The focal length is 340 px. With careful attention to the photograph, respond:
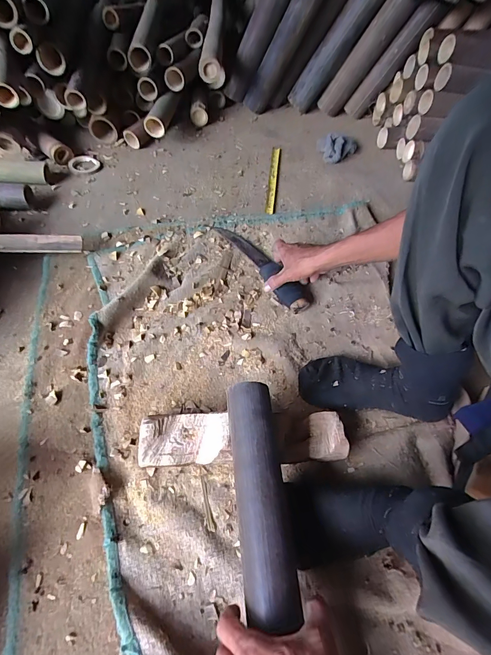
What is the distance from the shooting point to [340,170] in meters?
0.947

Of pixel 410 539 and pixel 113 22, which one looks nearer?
pixel 410 539

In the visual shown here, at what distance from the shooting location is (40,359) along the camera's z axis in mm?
592

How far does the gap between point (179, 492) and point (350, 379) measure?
32.0cm

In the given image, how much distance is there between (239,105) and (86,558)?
119.0 cm

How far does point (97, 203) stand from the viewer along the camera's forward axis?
812 mm

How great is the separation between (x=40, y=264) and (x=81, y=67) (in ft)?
1.607

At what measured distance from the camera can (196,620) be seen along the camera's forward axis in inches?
16.67

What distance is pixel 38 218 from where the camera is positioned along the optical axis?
782 millimetres

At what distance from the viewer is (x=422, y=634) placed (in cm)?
42.5

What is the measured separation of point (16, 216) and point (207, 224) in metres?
0.434

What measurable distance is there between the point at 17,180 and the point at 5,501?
70.9cm

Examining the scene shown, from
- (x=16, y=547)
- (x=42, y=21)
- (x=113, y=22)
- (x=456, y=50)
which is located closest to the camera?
(x=16, y=547)

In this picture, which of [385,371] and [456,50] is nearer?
[385,371]

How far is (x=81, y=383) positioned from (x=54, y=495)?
17.0 cm

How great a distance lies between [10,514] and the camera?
0.469 metres

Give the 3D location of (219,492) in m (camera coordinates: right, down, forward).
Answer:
(-0.038, 0.241, 0.502)

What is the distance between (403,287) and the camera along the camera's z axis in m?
0.400

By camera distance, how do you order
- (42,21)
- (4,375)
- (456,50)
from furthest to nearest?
(456,50) → (42,21) → (4,375)

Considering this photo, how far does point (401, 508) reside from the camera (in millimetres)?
354

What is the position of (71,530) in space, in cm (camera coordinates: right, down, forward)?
(-23.4, 27.4, 46.3)

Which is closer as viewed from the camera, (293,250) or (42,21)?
(293,250)

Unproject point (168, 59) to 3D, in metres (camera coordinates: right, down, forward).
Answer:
(-0.202, -0.705, 0.901)
